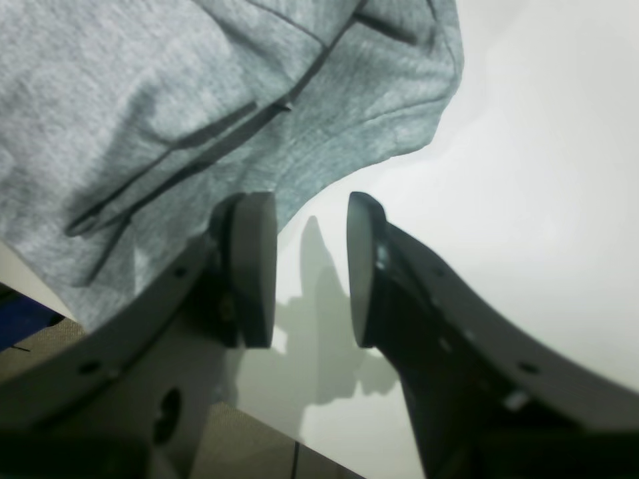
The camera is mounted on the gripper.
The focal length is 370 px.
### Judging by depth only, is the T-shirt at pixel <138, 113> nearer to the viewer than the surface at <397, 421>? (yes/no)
Yes.

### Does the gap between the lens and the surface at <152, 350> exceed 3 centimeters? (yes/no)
Yes.

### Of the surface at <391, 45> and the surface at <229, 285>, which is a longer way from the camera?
The surface at <391, 45>.

